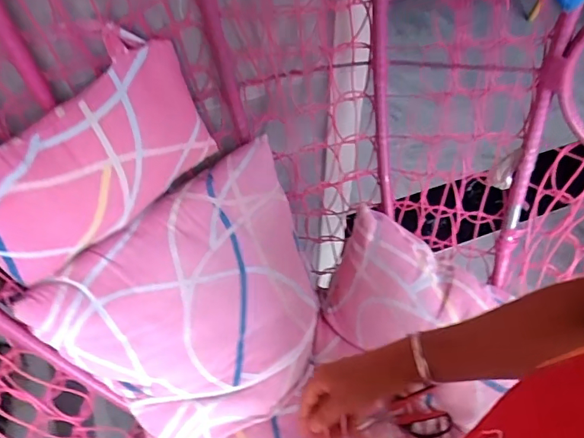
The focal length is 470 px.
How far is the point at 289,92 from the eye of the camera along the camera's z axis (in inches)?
29.04

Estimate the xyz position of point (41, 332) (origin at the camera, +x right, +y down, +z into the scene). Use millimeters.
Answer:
(-327, 148, 607)

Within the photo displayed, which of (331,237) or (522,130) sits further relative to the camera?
(331,237)

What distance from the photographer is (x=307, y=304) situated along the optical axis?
2.588 ft

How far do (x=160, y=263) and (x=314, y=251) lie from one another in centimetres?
29.8

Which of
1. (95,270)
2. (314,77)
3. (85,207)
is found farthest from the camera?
(314,77)

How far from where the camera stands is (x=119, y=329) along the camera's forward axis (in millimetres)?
648

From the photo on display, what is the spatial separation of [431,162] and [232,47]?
363mm

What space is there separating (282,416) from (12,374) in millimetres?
401

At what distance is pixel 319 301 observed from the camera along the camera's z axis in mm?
849

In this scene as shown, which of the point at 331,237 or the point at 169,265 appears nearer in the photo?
the point at 169,265

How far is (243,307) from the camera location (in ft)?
2.44

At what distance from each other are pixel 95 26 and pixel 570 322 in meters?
0.56

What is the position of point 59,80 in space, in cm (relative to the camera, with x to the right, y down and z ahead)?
(-28.7, -17.0, 57.9)

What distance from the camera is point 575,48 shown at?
0.55 meters

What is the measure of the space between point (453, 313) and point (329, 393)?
31.9 centimetres

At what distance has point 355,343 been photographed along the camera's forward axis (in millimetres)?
780

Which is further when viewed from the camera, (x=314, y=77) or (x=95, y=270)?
(x=314, y=77)

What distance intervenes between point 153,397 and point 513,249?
0.60 metres

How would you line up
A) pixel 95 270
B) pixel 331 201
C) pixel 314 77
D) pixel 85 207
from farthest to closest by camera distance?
pixel 331 201
pixel 314 77
pixel 95 270
pixel 85 207

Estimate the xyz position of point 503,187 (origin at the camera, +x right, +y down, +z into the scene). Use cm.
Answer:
(32.6, -4.8, 71.7)

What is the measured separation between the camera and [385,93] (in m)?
0.71

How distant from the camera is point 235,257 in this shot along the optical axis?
0.73 m
